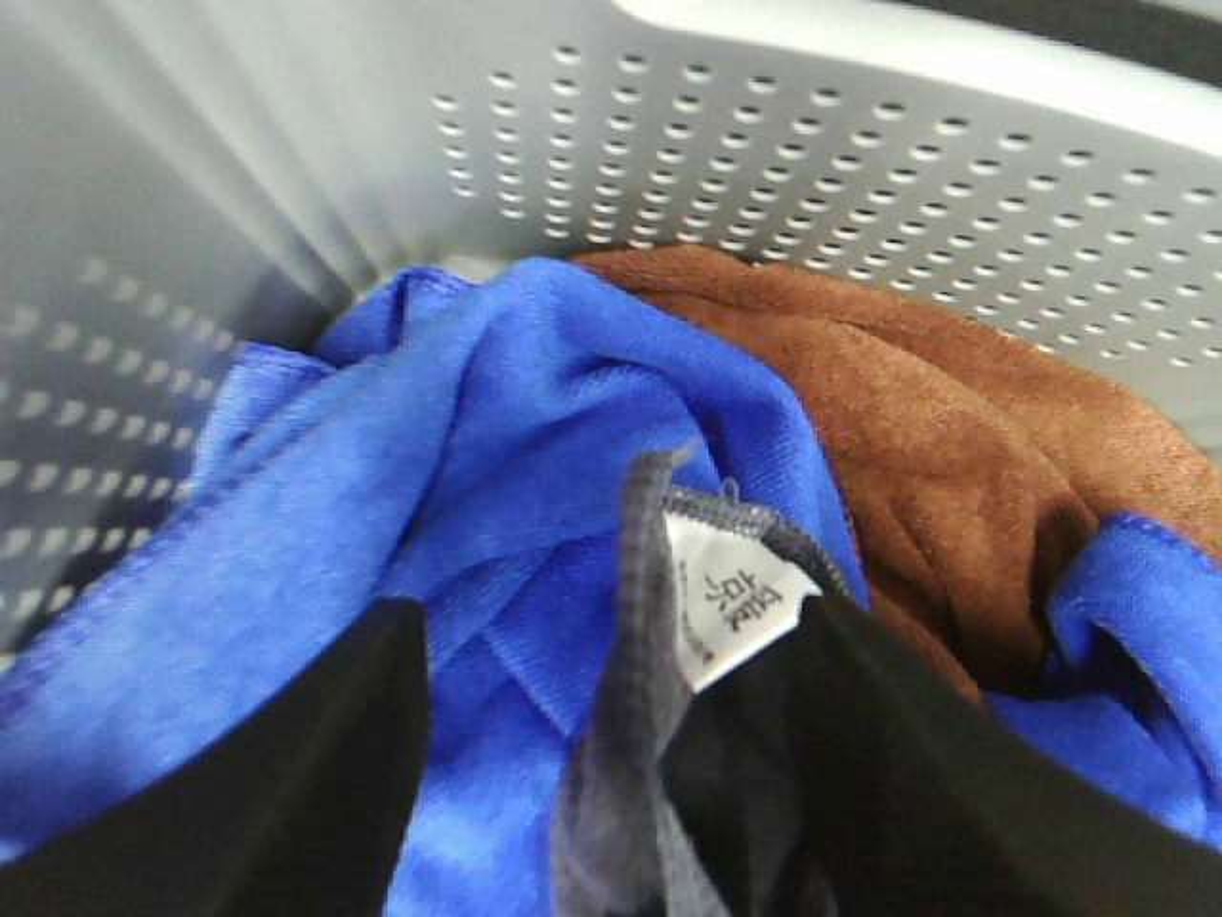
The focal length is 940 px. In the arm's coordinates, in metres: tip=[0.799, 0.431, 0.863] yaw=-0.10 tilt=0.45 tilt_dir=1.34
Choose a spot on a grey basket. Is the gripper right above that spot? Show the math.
Grey basket: at (860, 172)
Where the gripper would land: (599, 648)
Error right in the picture ≈ 0.047 m
Error up in the picture ≈ 0.081 m
Picture right, in the arm's axes = (cos(yaw), sin(yaw)) = (cos(-0.10), sin(-0.10)) = (0.995, -0.100)
Picture up, in the arm's axes = (-sin(yaw), cos(yaw)) = (0.100, 0.995)
Move = error right × picture right + error up × picture up = 0.047 × (0.995, -0.100) + 0.081 × (0.100, 0.995) = (0.055, 0.076) m
New position = tip + move = (0.799, 0.431) + (0.055, 0.076) = (0.854, 0.507) m
Length of the move = √(0.055² + 0.076²) = 0.094 m
Lined up (within 0.02 m)? 0.094 ≥ 0.02, so no
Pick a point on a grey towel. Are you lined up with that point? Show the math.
Grey towel: at (610, 728)
Where the gripper would land: (599, 648)
Error right in the picture ≈ 0.001 m
Error up in the picture ≈ -0.011 m
Picture right, in the arm's axes = (cos(yaw), sin(yaw)) = (cos(-0.10), sin(-0.10)) = (0.995, -0.100)
Picture up, in the arm's axes = (-sin(yaw), cos(yaw)) = (0.100, 0.995)
Move = error right × picture right + error up × picture up = 0.001 × (0.995, -0.100) + (-0.011) × (0.100, 0.995) = (0.000, -0.011) m
New position = tip + move = (0.799, 0.431) + (0.000, -0.011) = (0.799, 0.420) m
Length of the move = √(0.000² + (-0.011)²) = 0.011 m
Lined up (within 0.02 m)? 0.011 < 0.02, so yes
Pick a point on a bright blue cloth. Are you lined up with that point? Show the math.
Bright blue cloth: at (438, 478)
Where the gripper would land: (599, 648)
Error right in the picture ≈ -0.028 m
Error up in the picture ≈ 0.024 m
Picture right, in the arm's axes = (cos(yaw), sin(yaw)) = (cos(-0.10), sin(-0.10)) = (0.995, -0.100)
Picture up, in the arm's axes = (-sin(yaw), cos(yaw)) = (0.100, 0.995)
Move = error right × picture right + error up × picture up = -0.028 × (0.995, -0.100) + 0.024 × (0.100, 0.995) = (-0.025, 0.027) m
New position = tip + move = (0.799, 0.431) + (-0.025, 0.027) = (0.774, 0.458) m
Length of the move = √((-0.025)² + 0.027²) = 0.037 m
Lined up (within 0.02 m)? 0.037 ≥ 0.02, so no
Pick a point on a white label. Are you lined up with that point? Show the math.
White label: at (732, 600)
Where the gripper would land: (599, 648)
Error right in the picture ≈ 0.022 m
Error up in the picture ≈ 0.005 m
Picture right, in the arm's axes = (cos(yaw), sin(yaw)) = (cos(-0.10), sin(-0.10)) = (0.995, -0.100)
Picture up, in the arm's axes = (-sin(yaw), cos(yaw)) = (0.100, 0.995)
Move = error right × picture right + error up × picture up = 0.022 × (0.995, -0.100) + 0.005 × (0.100, 0.995) = (0.022, 0.003) m
New position = tip + move = (0.799, 0.431) + (0.022, 0.003) = (0.821, 0.434) m
Length of the move = √(0.022² + 0.003²) = 0.022 m
Lined up (within 0.02 m)? 0.022 ≥ 0.02, so no
